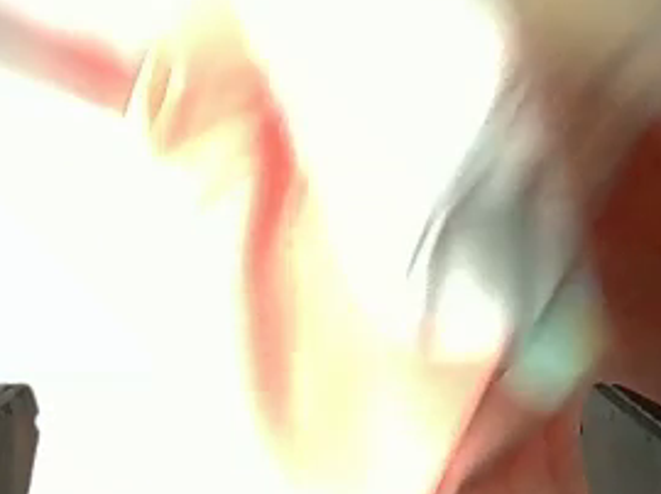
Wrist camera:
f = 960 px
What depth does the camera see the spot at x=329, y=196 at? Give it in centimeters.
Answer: 18.9 cm
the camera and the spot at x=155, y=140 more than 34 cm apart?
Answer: No
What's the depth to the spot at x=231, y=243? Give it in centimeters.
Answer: 19.6 cm
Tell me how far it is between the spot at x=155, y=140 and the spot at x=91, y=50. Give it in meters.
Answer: 0.027 m
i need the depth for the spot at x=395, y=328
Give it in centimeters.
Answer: 19.3 cm
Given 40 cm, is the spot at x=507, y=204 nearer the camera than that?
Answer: Yes
